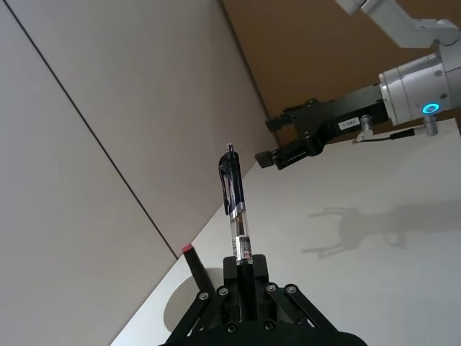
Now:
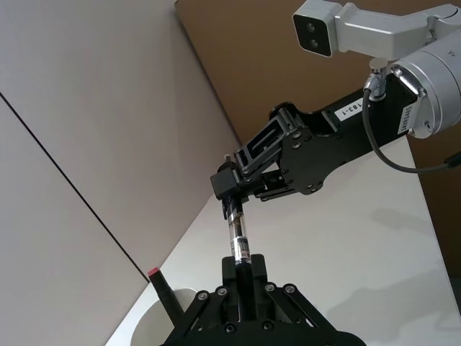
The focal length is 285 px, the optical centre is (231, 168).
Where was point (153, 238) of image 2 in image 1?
[183, 215]
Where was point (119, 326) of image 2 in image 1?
[148, 296]
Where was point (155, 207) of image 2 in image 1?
[187, 186]
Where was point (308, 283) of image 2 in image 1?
[341, 274]
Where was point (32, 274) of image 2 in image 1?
[73, 239]
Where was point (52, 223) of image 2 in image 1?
[92, 192]
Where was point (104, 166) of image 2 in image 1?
[141, 141]
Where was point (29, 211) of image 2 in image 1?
[72, 179]
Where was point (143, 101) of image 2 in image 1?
[181, 79]
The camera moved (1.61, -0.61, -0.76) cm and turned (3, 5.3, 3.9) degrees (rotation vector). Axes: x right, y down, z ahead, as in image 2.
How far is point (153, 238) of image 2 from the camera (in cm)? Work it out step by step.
In image 1: (183, 215)
Lens distortion: small
Without the rotation = (183, 215) rotated by (-3, -5.3, -3.9) degrees = (159, 236)
Disparity in x = 159 − 153 = 6 px, too small to triangulate
Depth by eye ≈ 60.5 cm
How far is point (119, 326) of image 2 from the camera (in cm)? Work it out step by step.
In image 1: (148, 296)
Lens distortion: small
Without the rotation = (148, 296) rotated by (-3, -5.3, -3.9) degrees = (126, 325)
Disparity in x = 126 − 119 = 7 px, too small to triangulate
Depth by eye ≈ 49.6 cm
